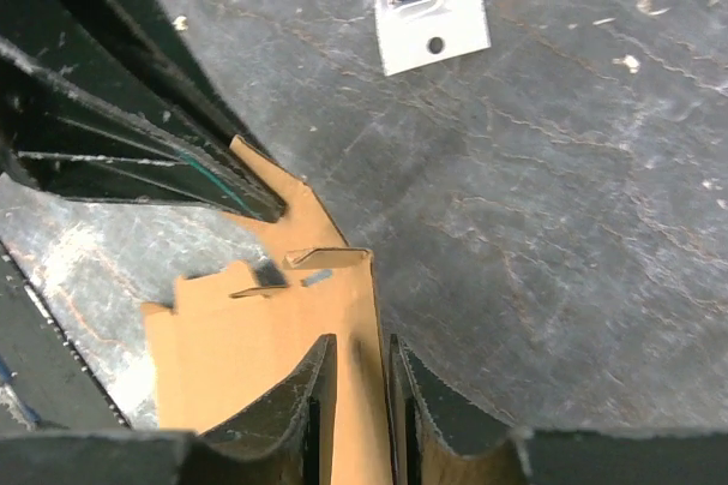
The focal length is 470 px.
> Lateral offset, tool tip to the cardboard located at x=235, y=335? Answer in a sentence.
Relative to the jaws, the side-to-side position of the cardboard located at x=235, y=335 is 7.3 centimeters to the left.
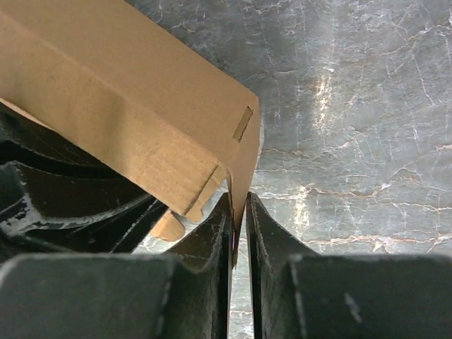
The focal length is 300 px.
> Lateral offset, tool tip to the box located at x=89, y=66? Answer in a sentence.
Relative to the jaws, the side-to-side position of the box located at x=89, y=66 is 4.8 centimeters to the left.
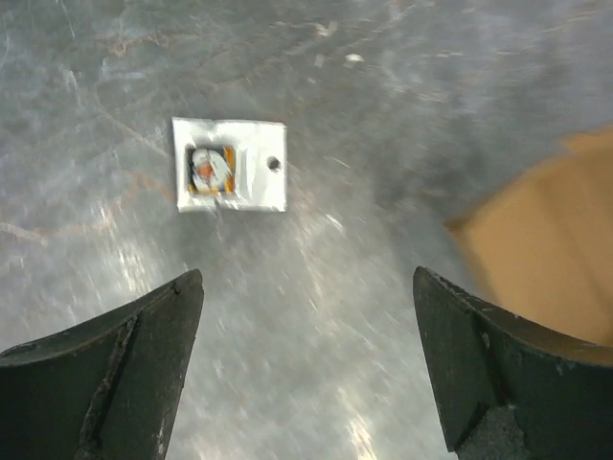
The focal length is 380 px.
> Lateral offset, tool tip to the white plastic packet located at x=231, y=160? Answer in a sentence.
Relative to the jaws, the side-to-side position of the white plastic packet located at x=231, y=160 is 4.4 centimeters to the left.
